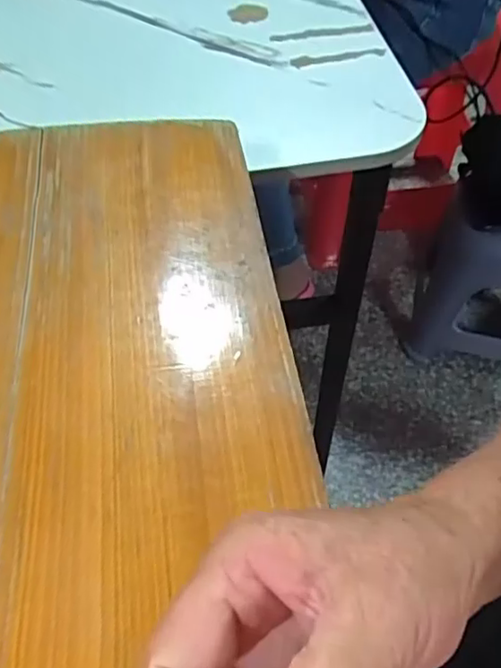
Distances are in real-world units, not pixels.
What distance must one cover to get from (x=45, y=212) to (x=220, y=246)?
115mm

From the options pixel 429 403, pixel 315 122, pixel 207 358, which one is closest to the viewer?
pixel 207 358

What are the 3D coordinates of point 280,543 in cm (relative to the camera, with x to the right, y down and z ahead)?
(0.9, 6.1, 17.5)

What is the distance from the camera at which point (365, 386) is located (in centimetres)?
121.6

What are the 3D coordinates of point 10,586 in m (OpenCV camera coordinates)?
(-0.102, 0.107, 0.251)

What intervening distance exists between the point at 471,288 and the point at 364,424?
0.314 metres

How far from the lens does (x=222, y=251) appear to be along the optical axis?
37.8cm

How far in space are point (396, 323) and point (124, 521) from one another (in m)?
1.076

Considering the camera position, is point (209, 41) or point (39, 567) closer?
point (39, 567)

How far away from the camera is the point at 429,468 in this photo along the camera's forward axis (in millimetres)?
1117

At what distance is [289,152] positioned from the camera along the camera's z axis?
2.496 feet

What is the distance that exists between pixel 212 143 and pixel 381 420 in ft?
2.724

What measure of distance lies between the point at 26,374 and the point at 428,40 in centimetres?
95.0

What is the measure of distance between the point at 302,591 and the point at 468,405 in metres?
1.098

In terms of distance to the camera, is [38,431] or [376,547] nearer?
[376,547]

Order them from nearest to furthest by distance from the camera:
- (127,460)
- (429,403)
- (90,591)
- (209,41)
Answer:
(90,591) → (127,460) → (209,41) → (429,403)

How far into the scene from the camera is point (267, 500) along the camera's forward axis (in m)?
0.279

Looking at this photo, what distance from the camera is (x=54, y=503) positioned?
273mm

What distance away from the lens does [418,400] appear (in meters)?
1.198

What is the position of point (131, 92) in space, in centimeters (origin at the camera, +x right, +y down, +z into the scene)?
(-15.0, -30.3, 77.2)

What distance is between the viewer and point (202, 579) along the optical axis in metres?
0.174

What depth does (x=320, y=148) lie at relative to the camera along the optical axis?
0.748 meters
